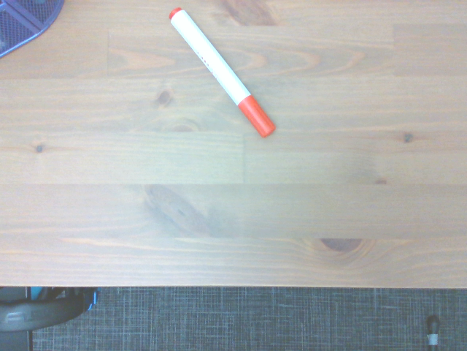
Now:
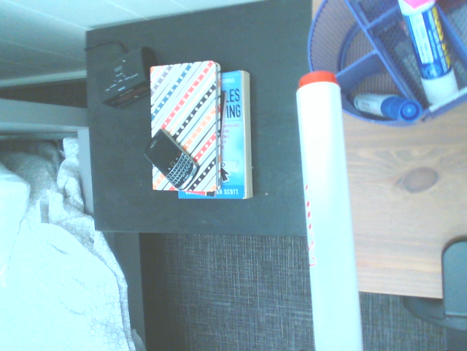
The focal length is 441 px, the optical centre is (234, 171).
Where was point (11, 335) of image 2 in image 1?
out of view
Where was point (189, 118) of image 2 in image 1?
out of view
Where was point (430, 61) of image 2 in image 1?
out of view
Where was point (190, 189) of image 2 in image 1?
out of view
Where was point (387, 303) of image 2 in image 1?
[91, 340]
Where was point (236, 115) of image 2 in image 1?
out of view
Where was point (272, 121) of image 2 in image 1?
out of view
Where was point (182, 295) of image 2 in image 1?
out of view
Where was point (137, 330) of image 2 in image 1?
out of view
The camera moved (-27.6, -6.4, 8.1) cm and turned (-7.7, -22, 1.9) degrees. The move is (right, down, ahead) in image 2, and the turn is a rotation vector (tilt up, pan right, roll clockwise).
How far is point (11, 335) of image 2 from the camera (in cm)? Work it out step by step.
Match in image 1: out of view, so can't triangulate
Estimated depth: about 113.6 cm
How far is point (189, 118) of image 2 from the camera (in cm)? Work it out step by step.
Match in image 1: out of view, so can't triangulate
Estimated depth: about 75.4 cm
